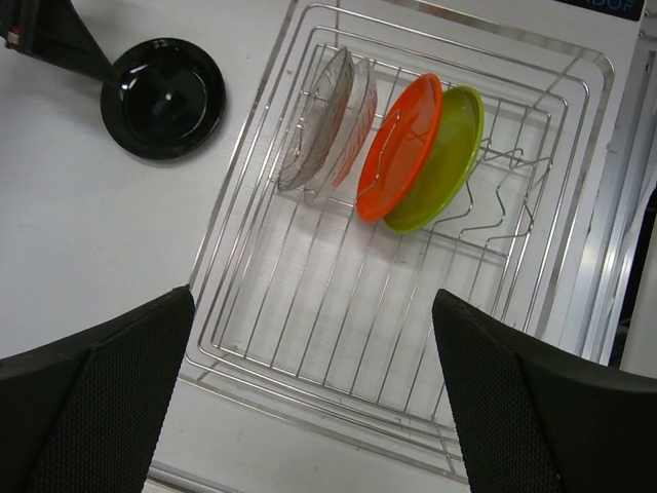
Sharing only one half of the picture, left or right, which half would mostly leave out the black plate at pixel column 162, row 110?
right

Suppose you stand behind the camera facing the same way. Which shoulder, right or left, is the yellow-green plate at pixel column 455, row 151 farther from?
left

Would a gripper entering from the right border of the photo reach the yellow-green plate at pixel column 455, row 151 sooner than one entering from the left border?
yes

